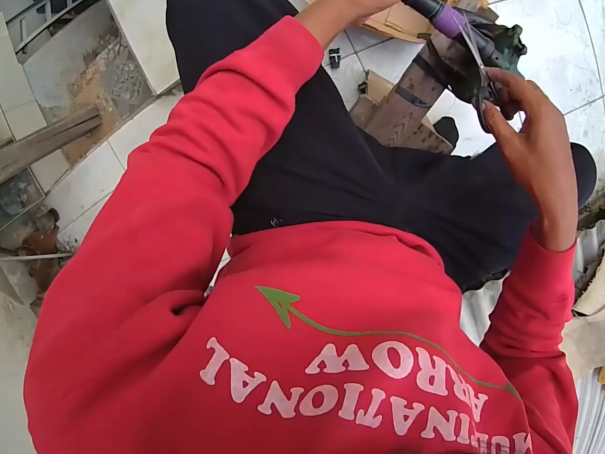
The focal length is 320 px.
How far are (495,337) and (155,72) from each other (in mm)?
952

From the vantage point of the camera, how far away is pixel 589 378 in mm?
892

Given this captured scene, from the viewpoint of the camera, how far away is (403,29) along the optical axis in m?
0.679

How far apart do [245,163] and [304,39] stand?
148mm

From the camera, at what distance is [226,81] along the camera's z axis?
0.299 metres

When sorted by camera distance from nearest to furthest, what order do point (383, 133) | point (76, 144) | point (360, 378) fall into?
point (360, 378), point (383, 133), point (76, 144)

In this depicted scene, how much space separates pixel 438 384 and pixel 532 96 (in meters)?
0.275

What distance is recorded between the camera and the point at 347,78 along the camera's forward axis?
0.749 meters

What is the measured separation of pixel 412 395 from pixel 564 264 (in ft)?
0.734

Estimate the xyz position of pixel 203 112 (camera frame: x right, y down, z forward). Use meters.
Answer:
(-0.101, -0.113, 0.298)

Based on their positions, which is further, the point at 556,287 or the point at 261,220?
the point at 261,220

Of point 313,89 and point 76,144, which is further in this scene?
point 76,144

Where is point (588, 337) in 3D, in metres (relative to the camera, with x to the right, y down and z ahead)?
(1.056, 0.453, 0.782)

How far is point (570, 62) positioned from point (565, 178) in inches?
33.18

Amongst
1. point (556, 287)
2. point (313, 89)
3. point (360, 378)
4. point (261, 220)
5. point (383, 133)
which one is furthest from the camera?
point (383, 133)

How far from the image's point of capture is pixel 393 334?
22.6 cm

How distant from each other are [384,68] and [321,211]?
0.542m

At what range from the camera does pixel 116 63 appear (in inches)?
35.11

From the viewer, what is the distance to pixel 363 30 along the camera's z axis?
0.697 metres

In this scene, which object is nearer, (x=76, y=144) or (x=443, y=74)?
(x=443, y=74)

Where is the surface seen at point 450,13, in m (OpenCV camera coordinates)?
(0.172, -0.244, 0.282)

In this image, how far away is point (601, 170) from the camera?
803 mm

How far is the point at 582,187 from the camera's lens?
43.8 cm
